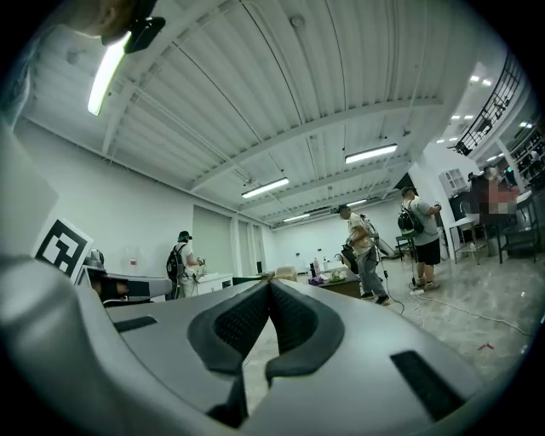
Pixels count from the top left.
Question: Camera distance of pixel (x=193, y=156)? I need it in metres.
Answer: about 2.00 meters

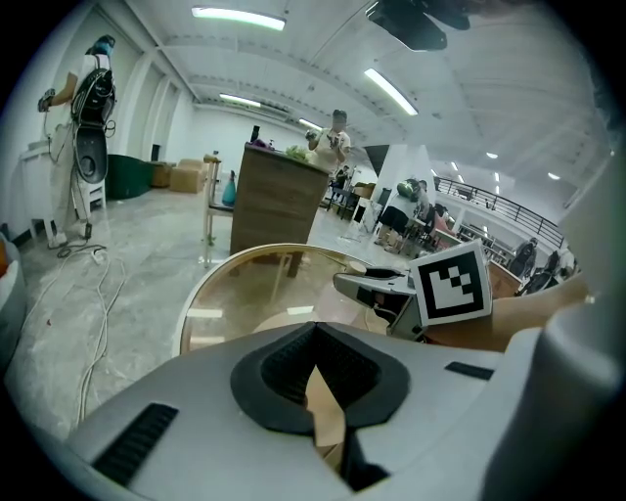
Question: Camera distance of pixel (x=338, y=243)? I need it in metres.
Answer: about 2.13 meters

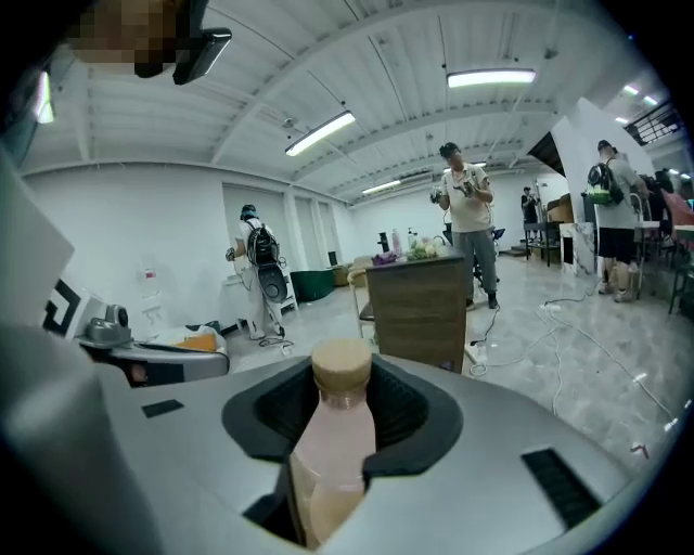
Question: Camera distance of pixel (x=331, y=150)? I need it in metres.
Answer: about 2.75 meters

